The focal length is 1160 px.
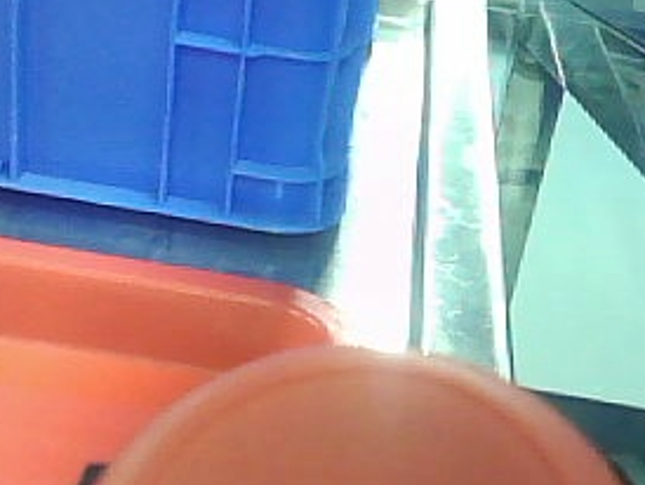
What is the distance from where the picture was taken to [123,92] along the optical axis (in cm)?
47.9

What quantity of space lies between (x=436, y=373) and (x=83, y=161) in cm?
42.2

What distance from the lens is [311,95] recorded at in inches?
18.55

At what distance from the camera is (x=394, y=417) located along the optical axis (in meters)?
0.087

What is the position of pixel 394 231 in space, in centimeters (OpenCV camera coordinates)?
(3.2, -0.5, 51.6)

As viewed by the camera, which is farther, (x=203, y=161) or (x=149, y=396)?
(x=203, y=161)

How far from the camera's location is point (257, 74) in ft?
1.536

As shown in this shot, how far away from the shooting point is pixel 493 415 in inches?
3.47

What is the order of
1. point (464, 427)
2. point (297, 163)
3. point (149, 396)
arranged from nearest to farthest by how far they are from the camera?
1. point (464, 427)
2. point (149, 396)
3. point (297, 163)

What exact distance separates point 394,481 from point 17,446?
0.311m

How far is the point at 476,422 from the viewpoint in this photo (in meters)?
0.088

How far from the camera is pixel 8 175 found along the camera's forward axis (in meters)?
0.500

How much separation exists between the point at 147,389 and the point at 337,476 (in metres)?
0.327

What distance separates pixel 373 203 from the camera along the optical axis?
53.4cm

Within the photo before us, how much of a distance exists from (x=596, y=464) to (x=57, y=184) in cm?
43.3

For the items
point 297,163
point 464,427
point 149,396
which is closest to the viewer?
point 464,427

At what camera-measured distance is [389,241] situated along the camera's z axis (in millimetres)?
508

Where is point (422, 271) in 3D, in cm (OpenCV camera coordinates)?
(4.1, 1.2, 46.8)

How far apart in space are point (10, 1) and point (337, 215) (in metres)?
0.160

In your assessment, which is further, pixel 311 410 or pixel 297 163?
pixel 297 163

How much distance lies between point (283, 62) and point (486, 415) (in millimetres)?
387

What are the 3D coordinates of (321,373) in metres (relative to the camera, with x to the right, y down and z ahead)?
(0.000, 0.010, 0.090)
